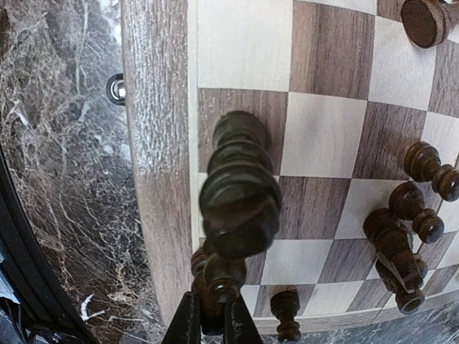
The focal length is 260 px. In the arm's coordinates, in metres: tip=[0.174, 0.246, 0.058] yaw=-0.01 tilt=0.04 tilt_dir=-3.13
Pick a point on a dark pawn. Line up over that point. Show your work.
Dark pawn: at (406, 201)
Going straight down, the gripper lands at: (213, 262)
Gap right in the picture ≈ 0.079 m
Gap up in the picture ≈ 0.040 m
Picture right, in the arm's axes = (cos(yaw), sin(yaw)) = (cos(-0.01), sin(-0.01)) = (1.000, -0.010)
Picture up, in the arm's axes = (-sin(yaw), cos(yaw)) = (0.010, 1.000)
Move = gap right × picture right + gap up × picture up = 0.079 × (1.000, -0.010) + 0.040 × (0.010, 1.000) = (0.079, 0.039) m
Goal = tip + move = (0.174, 0.246) + (0.079, 0.039) = (0.253, 0.285) m
Length of the move = √(0.079² + 0.039²) = 0.088 m
Already lined up (within 0.02 m)? 0.088 ≥ 0.02, so no
